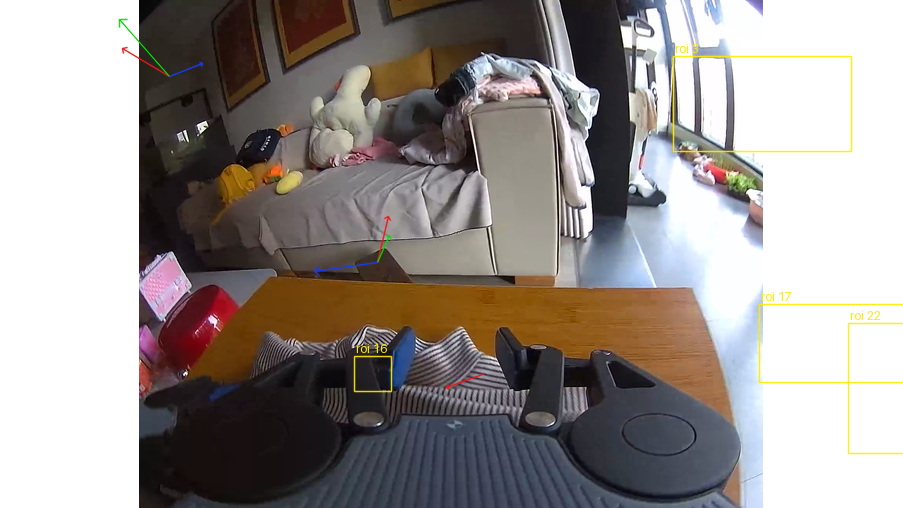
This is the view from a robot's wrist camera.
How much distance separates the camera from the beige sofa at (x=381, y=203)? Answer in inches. 37.9in
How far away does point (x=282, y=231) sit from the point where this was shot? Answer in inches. 47.5in
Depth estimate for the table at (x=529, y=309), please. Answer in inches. 10.4in
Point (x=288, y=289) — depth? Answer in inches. 14.8in
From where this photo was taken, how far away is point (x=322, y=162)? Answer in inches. 57.4in
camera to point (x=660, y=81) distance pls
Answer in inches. 94.8in
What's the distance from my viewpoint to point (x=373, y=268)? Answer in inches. 36.5in
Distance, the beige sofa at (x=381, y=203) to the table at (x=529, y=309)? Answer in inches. 31.9in
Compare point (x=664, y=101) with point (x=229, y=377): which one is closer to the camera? point (x=229, y=377)
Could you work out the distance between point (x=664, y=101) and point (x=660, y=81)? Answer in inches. 10.7in
